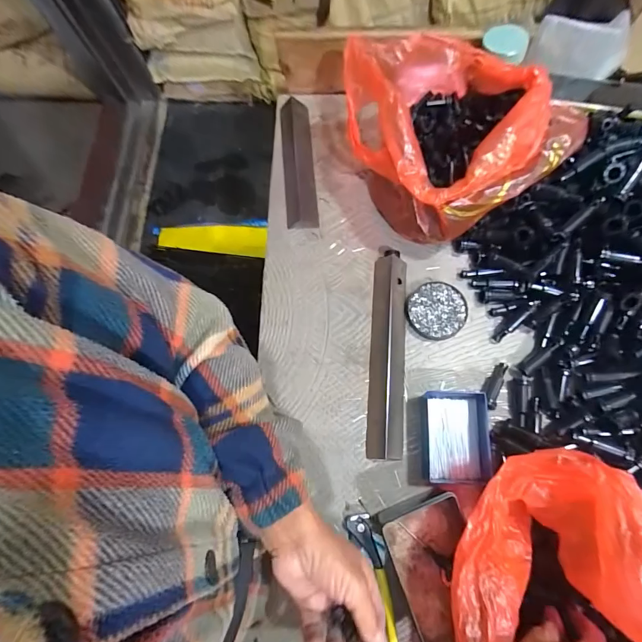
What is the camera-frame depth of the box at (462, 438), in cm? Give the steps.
Opposite edges: (457, 392), (457, 484)
True size across the view: about 11.8 cm
Size in the image = 484 - 392 = 92 px
Focal length: about 350 px
Depth = focal length * true size / size in the image = 350 * 11.8 / 92 = 44.9 cm
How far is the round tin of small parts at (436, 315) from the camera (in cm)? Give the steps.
Opposite edges: (405, 311), (468, 311)
True size across the view: about 9.1 cm
Size in the image = 468 - 405 = 63 px
Depth = focal length * true size / size in the image = 350 * 9.1 / 63 = 50.6 cm
